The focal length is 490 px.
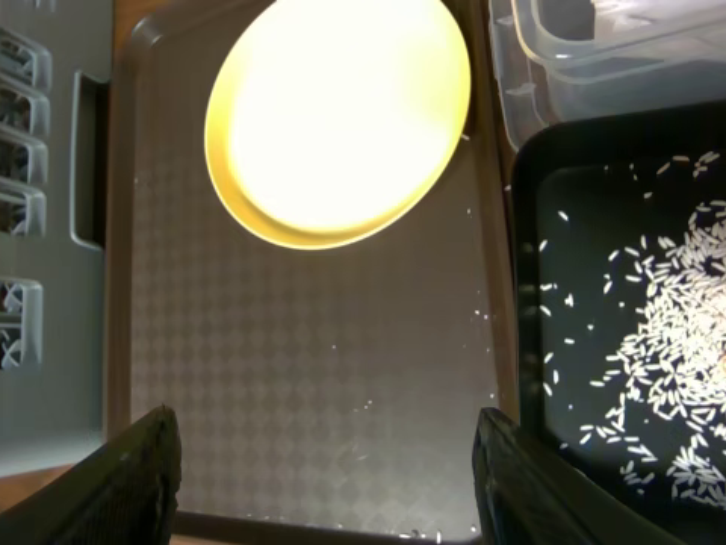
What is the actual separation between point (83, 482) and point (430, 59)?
0.295 meters

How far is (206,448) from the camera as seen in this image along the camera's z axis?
0.335m

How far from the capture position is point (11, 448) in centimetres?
30.8

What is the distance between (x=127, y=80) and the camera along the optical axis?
1.333ft

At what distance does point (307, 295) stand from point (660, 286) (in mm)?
194

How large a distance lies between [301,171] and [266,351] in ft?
0.407

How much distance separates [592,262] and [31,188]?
37.8cm

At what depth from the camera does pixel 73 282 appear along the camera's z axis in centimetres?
36.3

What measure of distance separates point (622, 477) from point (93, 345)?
1.191 ft

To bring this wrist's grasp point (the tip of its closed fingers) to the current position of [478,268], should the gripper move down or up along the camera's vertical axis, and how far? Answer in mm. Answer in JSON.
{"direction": "up", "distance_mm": 37}

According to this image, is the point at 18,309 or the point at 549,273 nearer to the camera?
the point at 549,273

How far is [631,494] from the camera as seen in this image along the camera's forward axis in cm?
24.6

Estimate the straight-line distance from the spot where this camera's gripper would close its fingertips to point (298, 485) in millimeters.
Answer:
237

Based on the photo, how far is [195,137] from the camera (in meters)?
0.373

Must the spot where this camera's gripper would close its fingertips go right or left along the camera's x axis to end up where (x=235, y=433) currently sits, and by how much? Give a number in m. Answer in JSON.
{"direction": "left", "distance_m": 0.079}

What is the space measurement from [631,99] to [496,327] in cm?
12.8

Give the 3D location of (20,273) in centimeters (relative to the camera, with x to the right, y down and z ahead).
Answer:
(-24.3, 0.1, 32.6)

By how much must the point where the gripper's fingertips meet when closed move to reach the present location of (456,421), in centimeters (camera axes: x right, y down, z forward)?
(6.0, 4.8, 18.4)

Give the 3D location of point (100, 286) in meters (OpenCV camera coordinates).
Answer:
(-0.215, 0.012, 0.385)

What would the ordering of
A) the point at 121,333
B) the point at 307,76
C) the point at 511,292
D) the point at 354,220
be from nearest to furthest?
the point at 511,292 < the point at 354,220 < the point at 307,76 < the point at 121,333

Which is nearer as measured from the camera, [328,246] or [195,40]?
[328,246]

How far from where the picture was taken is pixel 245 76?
0.348 metres

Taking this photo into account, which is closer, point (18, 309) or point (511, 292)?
point (511, 292)

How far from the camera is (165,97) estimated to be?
0.389m

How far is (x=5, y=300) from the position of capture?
0.319 metres

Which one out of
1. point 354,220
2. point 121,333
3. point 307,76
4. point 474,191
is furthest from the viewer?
point 121,333

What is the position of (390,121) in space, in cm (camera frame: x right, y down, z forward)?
(1.7, -9.5, 31.1)
